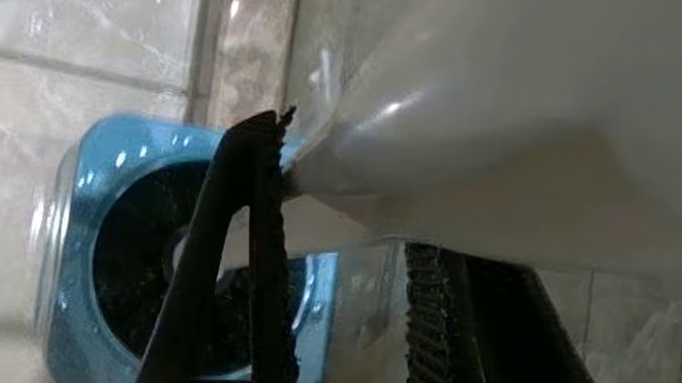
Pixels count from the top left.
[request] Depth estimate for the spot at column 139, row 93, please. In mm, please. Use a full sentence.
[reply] Looking through the camera, the spot at column 139, row 93 is about 438 mm away.
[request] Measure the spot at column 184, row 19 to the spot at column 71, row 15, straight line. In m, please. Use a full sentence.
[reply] distance from the spot at column 184, row 19 to the spot at column 71, row 15 is roughly 0.062 m
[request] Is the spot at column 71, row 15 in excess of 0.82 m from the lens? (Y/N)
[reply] N
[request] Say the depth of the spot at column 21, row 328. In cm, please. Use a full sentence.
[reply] Looking through the camera, the spot at column 21, row 328 is about 40.5 cm away.
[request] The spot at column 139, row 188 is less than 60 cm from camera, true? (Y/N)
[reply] Y
